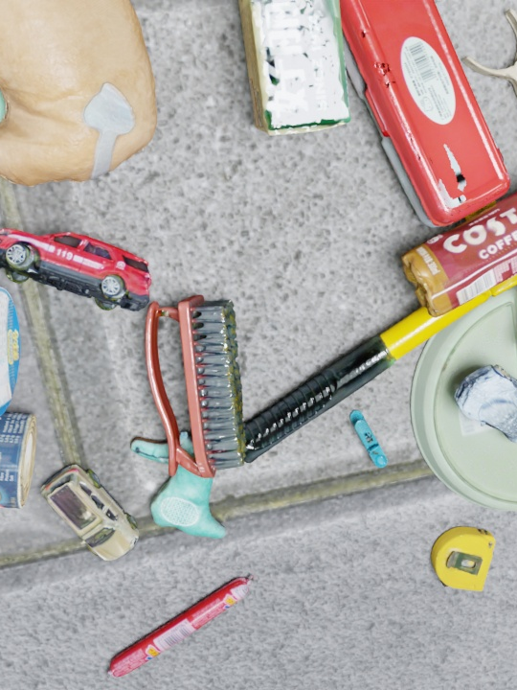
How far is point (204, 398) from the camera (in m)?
0.665
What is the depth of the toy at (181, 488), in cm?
74.2
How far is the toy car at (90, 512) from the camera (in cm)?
72.9
